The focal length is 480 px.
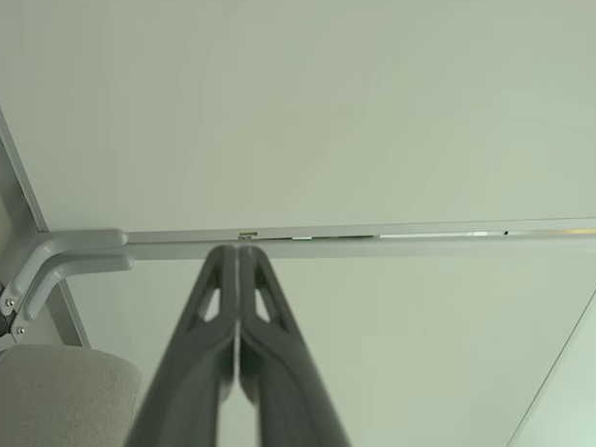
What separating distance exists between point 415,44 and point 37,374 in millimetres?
739

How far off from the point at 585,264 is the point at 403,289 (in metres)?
0.367

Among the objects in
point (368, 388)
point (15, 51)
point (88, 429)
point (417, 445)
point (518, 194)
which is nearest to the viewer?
point (88, 429)

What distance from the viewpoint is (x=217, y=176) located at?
86.2 centimetres

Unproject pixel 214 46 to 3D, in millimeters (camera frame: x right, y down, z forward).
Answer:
(-126, -272, 719)

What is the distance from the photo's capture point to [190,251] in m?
0.961

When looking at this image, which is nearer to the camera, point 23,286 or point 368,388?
point 23,286

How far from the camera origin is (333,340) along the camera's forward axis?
116.4 cm

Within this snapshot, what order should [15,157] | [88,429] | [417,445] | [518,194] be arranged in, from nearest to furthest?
[88,429]
[15,157]
[518,194]
[417,445]

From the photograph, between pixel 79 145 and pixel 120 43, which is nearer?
pixel 120 43

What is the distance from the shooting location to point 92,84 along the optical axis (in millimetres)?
734

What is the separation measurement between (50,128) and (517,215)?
2.856ft

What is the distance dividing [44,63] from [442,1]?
1.980ft

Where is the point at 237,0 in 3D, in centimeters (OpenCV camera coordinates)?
(-8.5, -32.2, 68.3)

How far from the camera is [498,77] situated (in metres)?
0.788

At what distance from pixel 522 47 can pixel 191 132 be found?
0.524m

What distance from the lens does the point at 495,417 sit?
141.7 cm

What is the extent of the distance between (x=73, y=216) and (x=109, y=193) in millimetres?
98

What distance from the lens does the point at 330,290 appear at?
41.72 inches

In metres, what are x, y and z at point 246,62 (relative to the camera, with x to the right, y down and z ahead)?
(-0.079, -0.251, 0.739)

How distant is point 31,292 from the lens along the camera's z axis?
85.9cm

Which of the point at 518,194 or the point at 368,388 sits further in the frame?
the point at 368,388

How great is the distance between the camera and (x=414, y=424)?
4.642ft
